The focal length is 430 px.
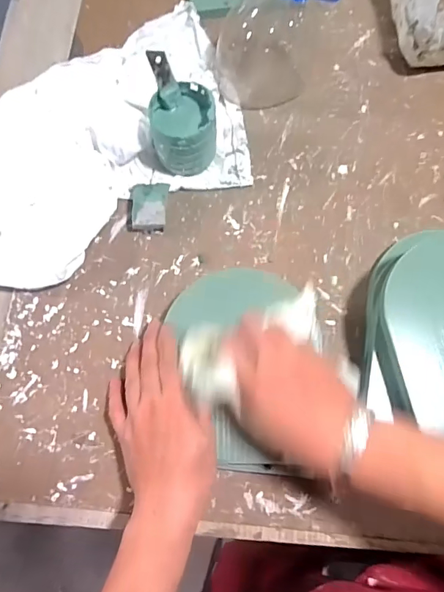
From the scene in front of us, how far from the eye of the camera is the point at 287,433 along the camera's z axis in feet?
0.990

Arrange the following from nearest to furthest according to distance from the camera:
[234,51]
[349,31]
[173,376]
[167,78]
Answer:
1. [173,376]
2. [167,78]
3. [234,51]
4. [349,31]

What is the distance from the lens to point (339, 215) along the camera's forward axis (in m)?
0.458

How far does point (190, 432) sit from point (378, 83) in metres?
0.449

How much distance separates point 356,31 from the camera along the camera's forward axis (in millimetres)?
534

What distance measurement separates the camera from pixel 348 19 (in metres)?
0.541

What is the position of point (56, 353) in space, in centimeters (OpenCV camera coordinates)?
(-15.5, 5.4, 40.6)

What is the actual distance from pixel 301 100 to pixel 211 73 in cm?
10.6

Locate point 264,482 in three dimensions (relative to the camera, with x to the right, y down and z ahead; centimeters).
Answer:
(3.7, 16.4, 37.5)

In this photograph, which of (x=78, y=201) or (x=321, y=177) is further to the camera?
(x=321, y=177)

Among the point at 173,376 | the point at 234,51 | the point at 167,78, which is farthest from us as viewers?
the point at 234,51

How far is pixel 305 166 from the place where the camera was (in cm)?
47.5

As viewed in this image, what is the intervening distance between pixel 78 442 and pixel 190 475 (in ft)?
0.404

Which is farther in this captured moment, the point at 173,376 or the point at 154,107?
the point at 154,107

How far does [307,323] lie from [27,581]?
1386mm

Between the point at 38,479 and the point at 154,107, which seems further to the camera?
the point at 154,107

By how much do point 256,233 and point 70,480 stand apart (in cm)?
29.1

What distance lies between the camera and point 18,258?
0.408 metres

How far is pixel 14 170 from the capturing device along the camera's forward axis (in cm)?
42.2

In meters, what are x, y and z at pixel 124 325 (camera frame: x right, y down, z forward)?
(-0.094, 0.028, 0.417)

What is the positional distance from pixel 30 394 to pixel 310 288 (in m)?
0.274

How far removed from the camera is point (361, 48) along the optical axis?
526 mm

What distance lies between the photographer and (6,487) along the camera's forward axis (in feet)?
1.216
